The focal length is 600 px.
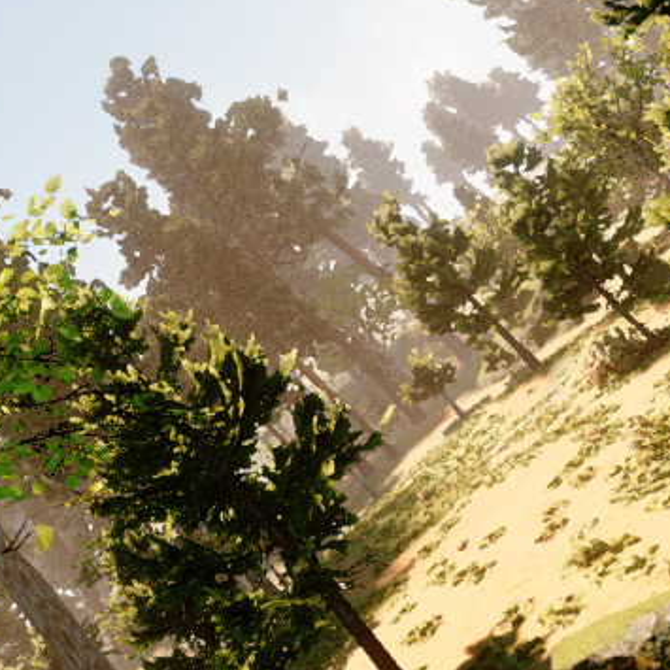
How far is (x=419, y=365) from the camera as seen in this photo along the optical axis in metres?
40.6

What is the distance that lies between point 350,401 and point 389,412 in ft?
212

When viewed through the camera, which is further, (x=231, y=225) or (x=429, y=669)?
(x=231, y=225)

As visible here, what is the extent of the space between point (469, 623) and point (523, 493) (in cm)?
581

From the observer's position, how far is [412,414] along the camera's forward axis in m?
54.0

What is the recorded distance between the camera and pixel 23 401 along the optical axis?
734cm

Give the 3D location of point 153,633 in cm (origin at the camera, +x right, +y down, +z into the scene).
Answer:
(-411, 673, 1291)

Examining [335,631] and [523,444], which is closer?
[335,631]

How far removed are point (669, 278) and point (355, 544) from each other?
16.3m

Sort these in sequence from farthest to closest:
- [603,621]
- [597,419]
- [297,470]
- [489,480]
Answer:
[489,480] > [597,419] > [297,470] > [603,621]

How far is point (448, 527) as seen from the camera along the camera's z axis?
769 inches

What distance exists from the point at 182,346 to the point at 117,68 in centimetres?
7236

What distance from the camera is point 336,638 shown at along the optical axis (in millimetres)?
17828

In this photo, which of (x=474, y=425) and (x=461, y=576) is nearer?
(x=461, y=576)

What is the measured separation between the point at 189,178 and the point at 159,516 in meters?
59.3

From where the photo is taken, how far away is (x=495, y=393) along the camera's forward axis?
1671 inches

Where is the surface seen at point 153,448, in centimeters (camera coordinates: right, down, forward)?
(-295, 184, 935)

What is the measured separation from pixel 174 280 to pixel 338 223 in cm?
2014

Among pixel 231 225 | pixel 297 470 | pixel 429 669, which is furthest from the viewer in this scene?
pixel 231 225

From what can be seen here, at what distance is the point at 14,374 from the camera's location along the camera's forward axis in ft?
23.2

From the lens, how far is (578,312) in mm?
20084

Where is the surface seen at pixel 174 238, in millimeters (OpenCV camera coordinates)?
(-15096, -8843, 54569)

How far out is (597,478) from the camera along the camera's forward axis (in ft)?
46.1
